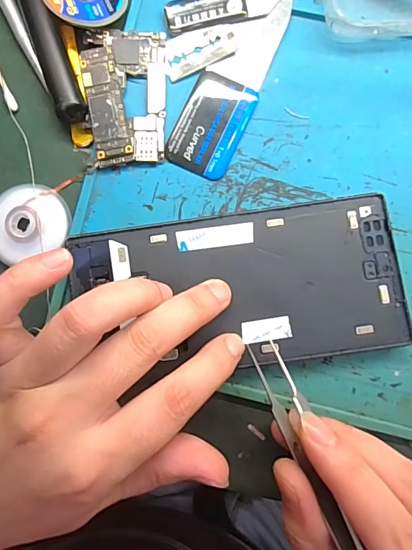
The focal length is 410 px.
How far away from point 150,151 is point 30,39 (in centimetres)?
9.0

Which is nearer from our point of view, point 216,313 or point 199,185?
point 216,313

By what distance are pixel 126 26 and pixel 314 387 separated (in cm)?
21.8

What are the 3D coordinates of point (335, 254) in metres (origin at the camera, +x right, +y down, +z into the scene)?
(0.064, -0.012, 0.212)

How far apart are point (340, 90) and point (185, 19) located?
9.3cm

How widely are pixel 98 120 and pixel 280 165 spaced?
10.0 centimetres

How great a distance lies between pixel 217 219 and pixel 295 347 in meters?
0.073

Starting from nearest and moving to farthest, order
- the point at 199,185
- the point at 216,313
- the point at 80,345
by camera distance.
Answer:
the point at 80,345 → the point at 216,313 → the point at 199,185

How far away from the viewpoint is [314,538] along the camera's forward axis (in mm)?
173

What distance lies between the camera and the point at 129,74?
208 millimetres

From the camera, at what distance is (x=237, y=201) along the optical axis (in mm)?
217

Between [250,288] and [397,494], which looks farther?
[250,288]

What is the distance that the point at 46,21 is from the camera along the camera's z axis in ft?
0.645

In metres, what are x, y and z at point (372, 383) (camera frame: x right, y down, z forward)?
(0.082, 0.053, 0.221)

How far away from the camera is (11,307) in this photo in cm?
14.8

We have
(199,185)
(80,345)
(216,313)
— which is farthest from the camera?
(199,185)

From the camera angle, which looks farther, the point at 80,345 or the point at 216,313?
the point at 216,313

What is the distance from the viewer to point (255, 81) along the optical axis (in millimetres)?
216

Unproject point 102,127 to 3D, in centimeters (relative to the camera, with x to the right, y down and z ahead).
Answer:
(-5.5, -7.8, 20.3)

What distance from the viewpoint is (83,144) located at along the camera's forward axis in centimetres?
21.3

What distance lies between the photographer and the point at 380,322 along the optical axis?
0.698 ft

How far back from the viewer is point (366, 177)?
22.2 centimetres

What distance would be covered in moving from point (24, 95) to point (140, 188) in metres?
0.085
